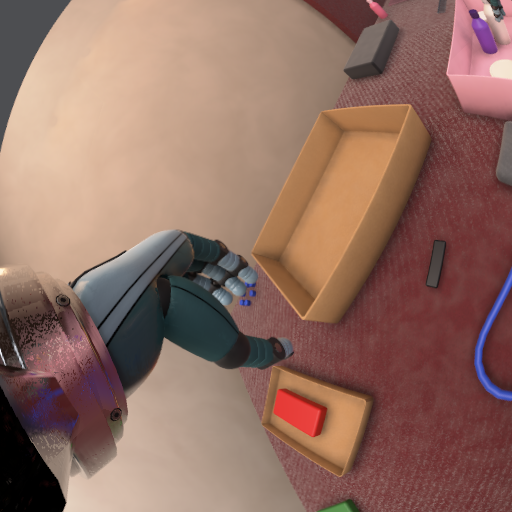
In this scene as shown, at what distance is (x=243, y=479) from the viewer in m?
0.67

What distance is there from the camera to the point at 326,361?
1.757 ft

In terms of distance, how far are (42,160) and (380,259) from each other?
5.016 feet

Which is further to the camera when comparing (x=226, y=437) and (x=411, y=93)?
(x=226, y=437)

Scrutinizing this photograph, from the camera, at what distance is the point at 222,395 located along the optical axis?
1127 millimetres

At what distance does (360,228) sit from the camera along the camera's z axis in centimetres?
42.3

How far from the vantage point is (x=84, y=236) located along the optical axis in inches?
39.40

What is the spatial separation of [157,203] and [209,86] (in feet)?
2.22

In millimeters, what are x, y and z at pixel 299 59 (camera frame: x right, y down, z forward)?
(258, -1163, 963)

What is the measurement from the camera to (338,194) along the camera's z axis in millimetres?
656

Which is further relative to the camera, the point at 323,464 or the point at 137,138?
the point at 137,138

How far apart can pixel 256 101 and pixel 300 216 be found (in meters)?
0.75

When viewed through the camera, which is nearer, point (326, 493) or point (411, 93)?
point (326, 493)

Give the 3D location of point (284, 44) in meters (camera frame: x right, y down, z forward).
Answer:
(0.165, -1.224, 0.893)

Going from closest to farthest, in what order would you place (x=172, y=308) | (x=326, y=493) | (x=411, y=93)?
(x=172, y=308) → (x=326, y=493) → (x=411, y=93)

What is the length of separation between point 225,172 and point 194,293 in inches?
46.42

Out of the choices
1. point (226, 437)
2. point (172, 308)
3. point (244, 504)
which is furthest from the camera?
point (226, 437)

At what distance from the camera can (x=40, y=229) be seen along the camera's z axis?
864 millimetres

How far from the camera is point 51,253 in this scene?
0.94 metres

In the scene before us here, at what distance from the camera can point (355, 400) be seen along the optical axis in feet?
1.37

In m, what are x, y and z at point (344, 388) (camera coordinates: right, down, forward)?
(0.214, 0.320, 0.452)

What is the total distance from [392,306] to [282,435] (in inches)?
19.55

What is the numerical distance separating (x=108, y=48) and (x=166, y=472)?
6.463ft
